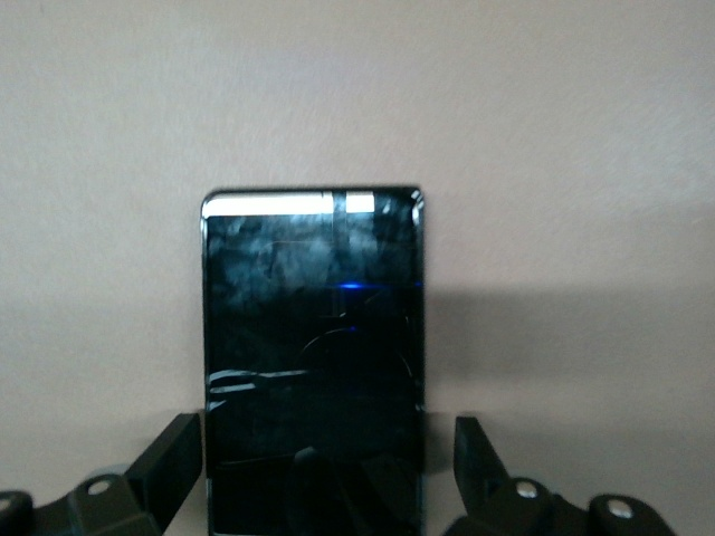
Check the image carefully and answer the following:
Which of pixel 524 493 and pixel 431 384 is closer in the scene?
pixel 524 493

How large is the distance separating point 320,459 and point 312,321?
0.046m

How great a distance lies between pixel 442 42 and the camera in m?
0.145

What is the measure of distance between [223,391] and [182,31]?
0.397ft

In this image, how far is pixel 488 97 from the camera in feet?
0.478

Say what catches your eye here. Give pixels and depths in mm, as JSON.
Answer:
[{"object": "phone", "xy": [313, 357], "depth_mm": 140}]

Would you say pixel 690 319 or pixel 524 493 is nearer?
pixel 524 493

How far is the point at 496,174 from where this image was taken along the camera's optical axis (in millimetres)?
147

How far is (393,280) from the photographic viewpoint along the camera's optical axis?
141 mm

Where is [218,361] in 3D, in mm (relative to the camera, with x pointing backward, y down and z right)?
(-140, 30, -46)

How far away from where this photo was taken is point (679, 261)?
5.83 inches

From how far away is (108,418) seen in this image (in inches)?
5.87

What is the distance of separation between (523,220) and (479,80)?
50 millimetres

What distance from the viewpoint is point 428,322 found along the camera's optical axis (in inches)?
5.83

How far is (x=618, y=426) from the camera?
150 millimetres

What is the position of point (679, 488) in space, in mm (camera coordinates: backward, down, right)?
(-151, 77, 112)

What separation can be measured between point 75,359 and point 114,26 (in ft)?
0.375
